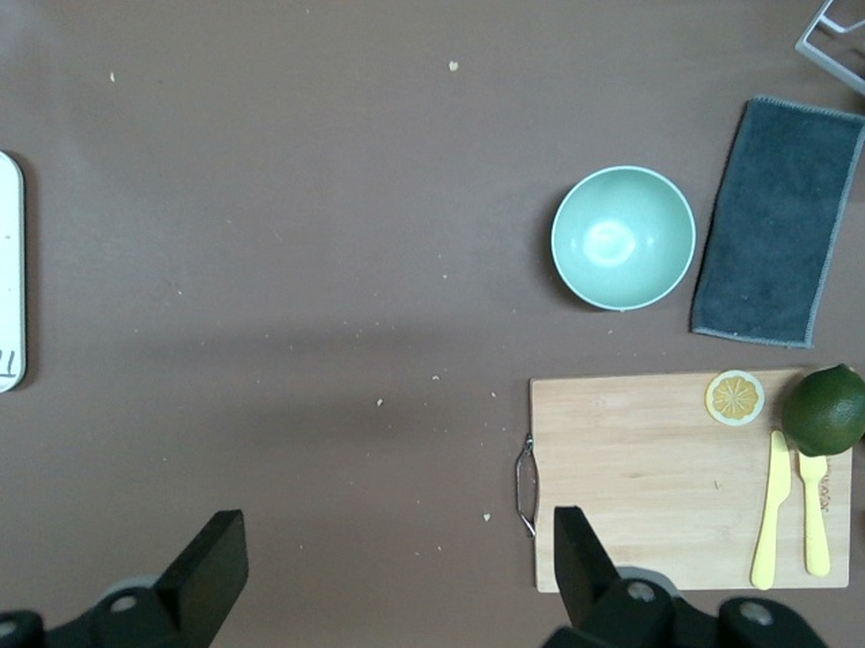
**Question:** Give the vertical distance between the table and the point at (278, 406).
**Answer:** 0.0 centimeters

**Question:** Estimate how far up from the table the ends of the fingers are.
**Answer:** 39.5 centimeters

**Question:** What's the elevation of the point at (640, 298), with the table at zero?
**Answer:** 4.4 centimeters

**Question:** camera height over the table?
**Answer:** 55.1 centimeters

